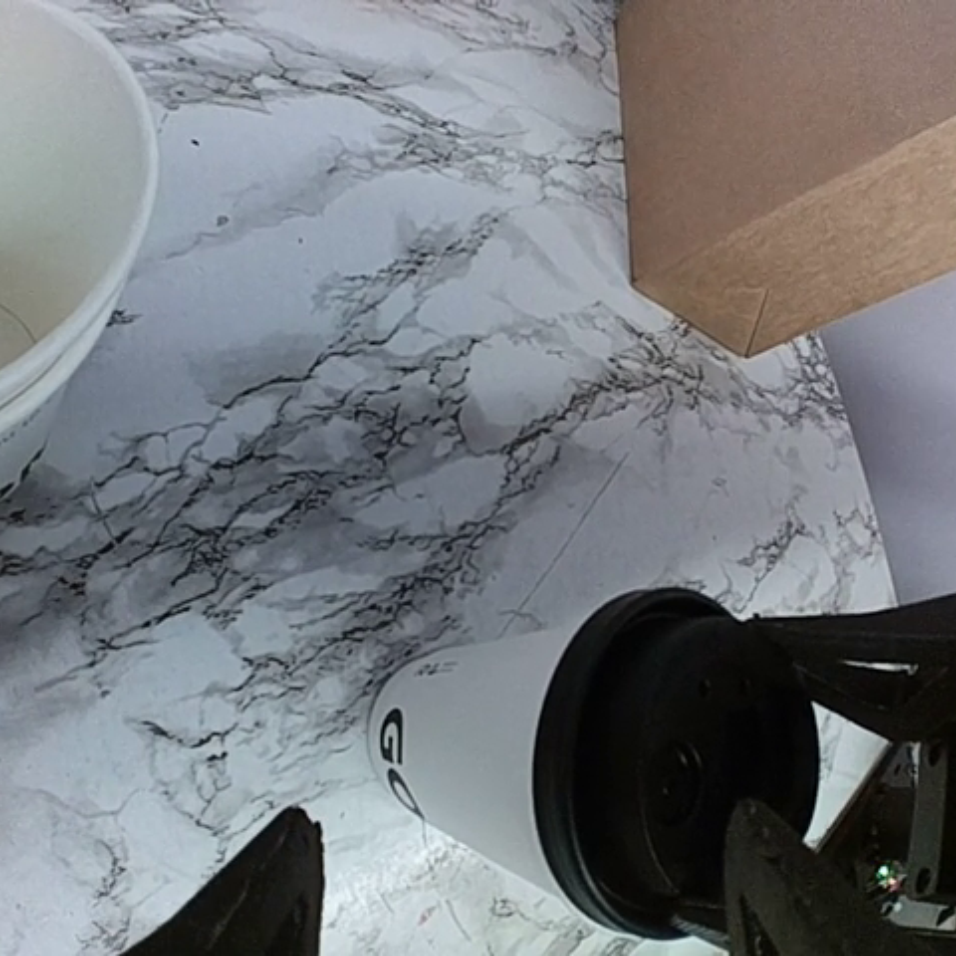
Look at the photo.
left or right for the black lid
Right.
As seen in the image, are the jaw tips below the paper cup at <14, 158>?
Yep.
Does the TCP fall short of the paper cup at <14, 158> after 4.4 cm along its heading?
Yep.
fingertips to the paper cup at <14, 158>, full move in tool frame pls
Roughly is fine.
Left: 11 cm, up: 11 cm, forward: 6 cm.
